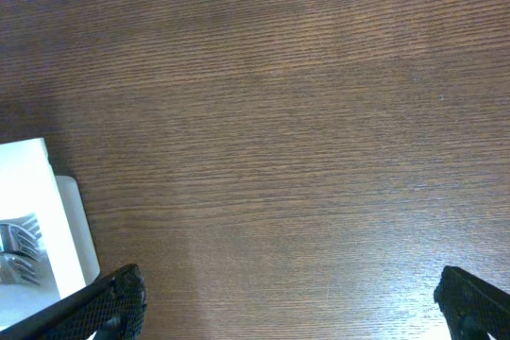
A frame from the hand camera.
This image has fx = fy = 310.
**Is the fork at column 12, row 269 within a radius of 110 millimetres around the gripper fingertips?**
no

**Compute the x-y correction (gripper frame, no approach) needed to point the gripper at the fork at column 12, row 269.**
left: 213 millimetres, then down: 96 millimetres

